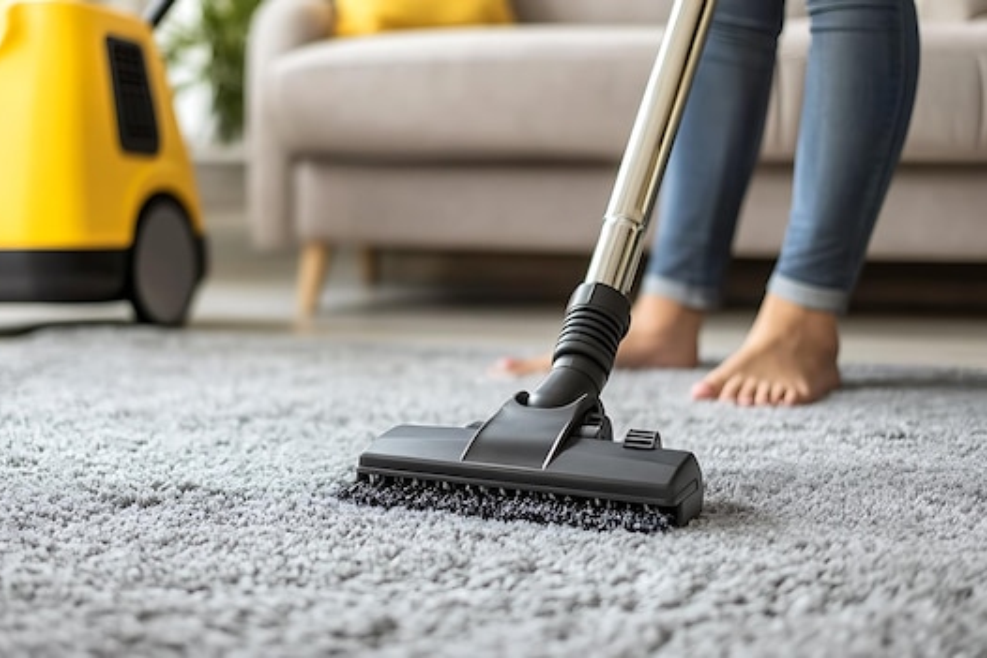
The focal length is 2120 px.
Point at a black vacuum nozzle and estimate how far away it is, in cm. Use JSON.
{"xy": [545, 448], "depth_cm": 168.2}
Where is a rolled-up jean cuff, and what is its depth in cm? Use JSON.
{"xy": [809, 295], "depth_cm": 229.0}
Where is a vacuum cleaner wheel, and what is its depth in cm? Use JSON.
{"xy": [164, 265], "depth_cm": 294.8}
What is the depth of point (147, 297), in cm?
290.0
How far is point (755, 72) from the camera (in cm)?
239.4
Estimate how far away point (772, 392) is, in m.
2.231
